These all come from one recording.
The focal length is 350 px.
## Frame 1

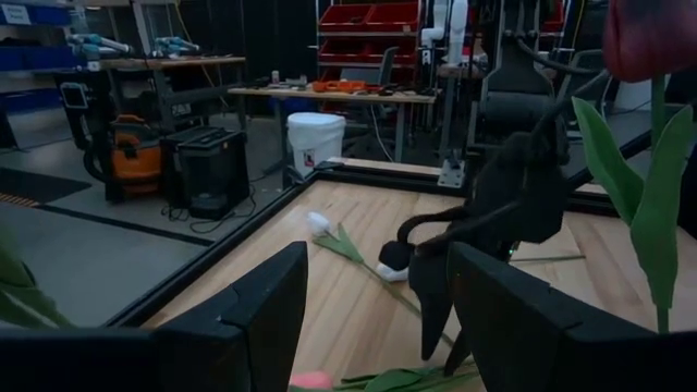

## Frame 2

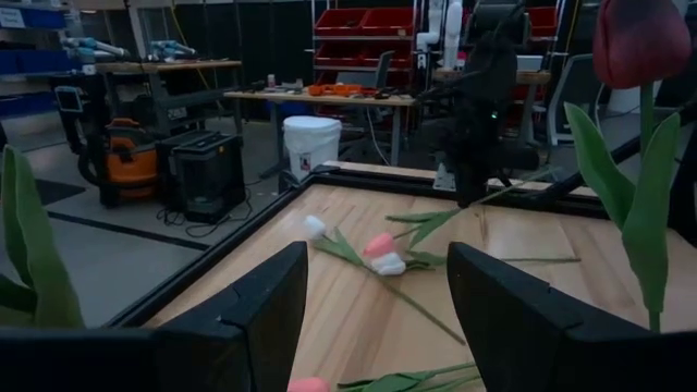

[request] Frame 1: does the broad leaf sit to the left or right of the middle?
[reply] Right
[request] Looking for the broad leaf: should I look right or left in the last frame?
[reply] Right
